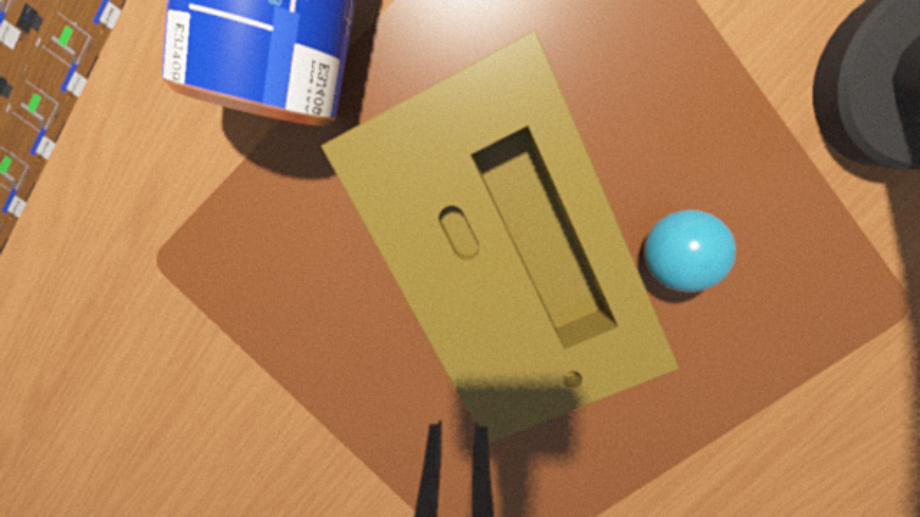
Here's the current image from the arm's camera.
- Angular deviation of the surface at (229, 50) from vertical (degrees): 82
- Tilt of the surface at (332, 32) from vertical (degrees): 17
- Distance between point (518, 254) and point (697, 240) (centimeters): 8.5
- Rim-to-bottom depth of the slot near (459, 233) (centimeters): 1.0
